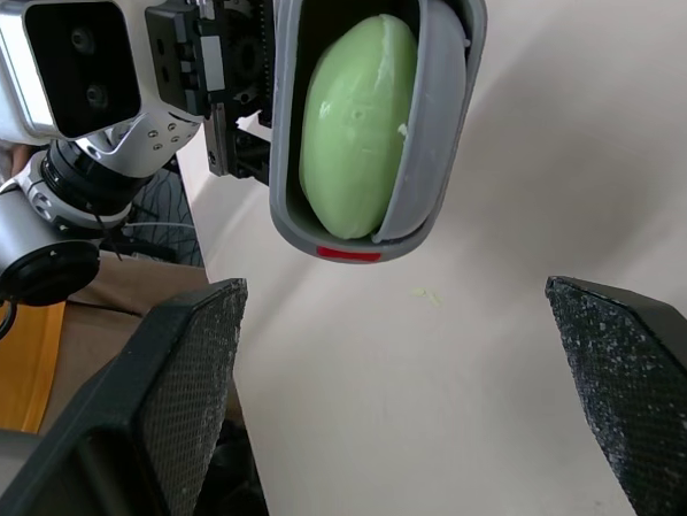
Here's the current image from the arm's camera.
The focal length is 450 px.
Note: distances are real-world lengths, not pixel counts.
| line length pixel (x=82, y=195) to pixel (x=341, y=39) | 24.7 cm |
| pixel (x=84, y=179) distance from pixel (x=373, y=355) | 20.4 cm |
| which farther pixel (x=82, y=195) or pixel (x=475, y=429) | pixel (x=82, y=195) |
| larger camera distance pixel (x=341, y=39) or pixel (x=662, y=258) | pixel (x=662, y=258) |
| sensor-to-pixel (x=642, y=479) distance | 6.8 cm |
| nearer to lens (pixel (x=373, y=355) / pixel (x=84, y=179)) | pixel (x=373, y=355) |
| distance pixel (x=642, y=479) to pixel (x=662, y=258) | 8.3 cm |
